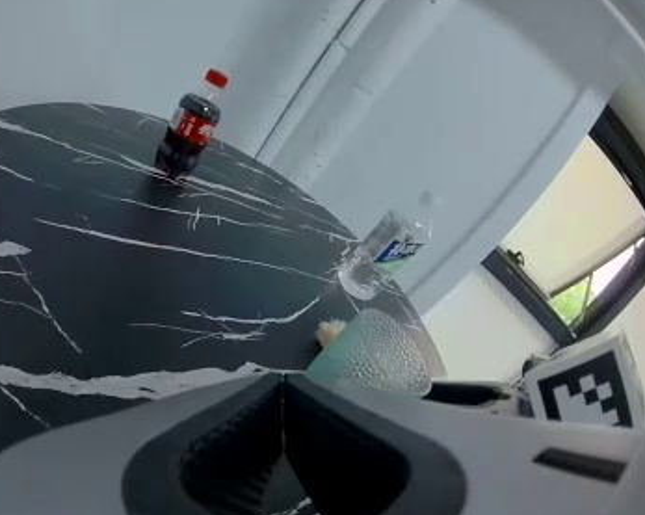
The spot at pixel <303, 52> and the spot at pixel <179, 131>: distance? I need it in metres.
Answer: 0.520 m
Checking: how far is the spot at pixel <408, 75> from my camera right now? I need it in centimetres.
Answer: 75.7 cm
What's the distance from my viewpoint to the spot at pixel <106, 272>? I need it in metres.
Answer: 0.189 m
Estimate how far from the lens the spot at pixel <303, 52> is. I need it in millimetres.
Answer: 640 mm
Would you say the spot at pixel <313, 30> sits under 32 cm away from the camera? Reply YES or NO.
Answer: NO
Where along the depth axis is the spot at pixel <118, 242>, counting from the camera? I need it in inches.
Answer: 8.6 in
